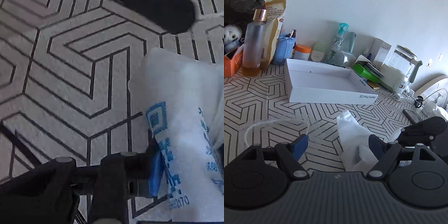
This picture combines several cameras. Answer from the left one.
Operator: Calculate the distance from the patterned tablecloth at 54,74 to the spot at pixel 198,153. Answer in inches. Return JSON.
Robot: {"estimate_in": 5.8}
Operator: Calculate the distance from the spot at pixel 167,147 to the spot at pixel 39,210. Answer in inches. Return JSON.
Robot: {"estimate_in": 2.5}
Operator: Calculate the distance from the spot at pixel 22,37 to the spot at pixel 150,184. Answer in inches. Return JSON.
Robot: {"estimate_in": 7.8}
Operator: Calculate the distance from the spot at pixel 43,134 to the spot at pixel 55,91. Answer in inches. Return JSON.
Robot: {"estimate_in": 1.4}
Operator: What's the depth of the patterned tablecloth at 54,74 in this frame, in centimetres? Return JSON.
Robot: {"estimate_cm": 22.8}
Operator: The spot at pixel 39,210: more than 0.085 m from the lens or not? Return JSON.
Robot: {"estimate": false}
